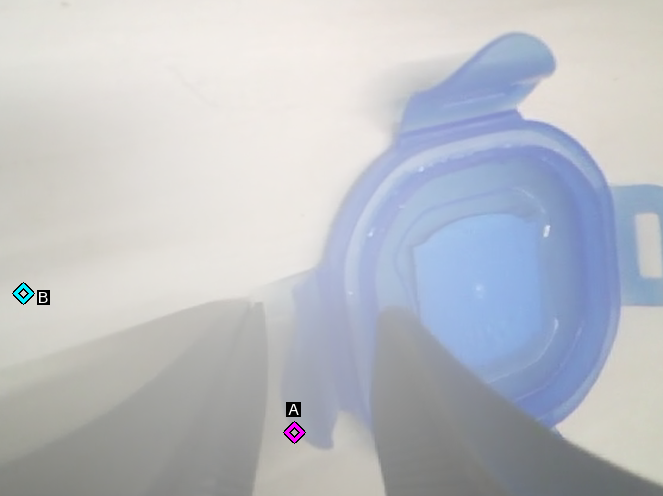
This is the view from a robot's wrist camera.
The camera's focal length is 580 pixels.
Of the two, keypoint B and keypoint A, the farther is keypoint A.
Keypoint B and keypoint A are 2.5 inches apart.
